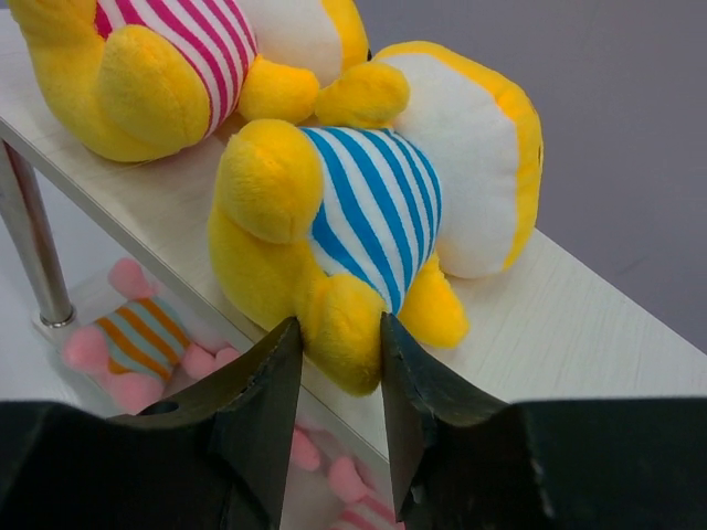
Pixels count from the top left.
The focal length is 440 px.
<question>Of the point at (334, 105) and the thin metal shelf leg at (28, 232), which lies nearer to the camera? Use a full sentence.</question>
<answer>Comparing the point at (334, 105) with the thin metal shelf leg at (28, 232), the nearer to the camera is the point at (334, 105).</answer>
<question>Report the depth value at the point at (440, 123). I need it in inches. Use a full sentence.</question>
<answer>The point at (440, 123) sits 7.0 in from the camera.</answer>
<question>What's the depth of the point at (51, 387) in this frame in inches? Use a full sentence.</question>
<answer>Relative to the camera, the point at (51, 387) sits at a depth of 17.5 in.</answer>
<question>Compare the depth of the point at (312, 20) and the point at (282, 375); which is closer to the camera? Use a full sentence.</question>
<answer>Comparing how far the point at (312, 20) and the point at (282, 375) are from the camera, the nearer is the point at (282, 375).</answer>
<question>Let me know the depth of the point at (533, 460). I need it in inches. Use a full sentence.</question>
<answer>The depth of the point at (533, 460) is 1.2 in.</answer>
